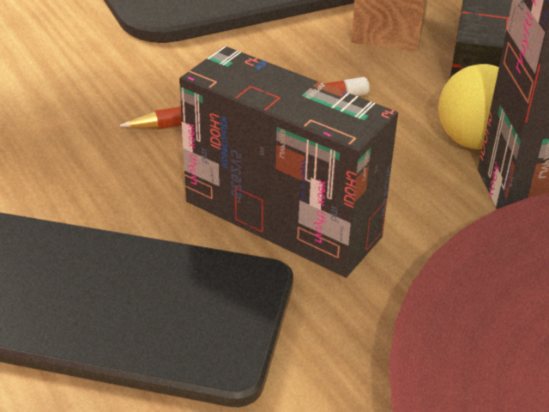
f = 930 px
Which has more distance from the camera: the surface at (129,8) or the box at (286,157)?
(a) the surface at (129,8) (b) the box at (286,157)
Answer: a
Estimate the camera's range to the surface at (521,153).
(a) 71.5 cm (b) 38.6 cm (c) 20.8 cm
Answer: b
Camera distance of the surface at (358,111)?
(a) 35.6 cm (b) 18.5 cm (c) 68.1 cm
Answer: a
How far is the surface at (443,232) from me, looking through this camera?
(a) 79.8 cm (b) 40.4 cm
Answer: b
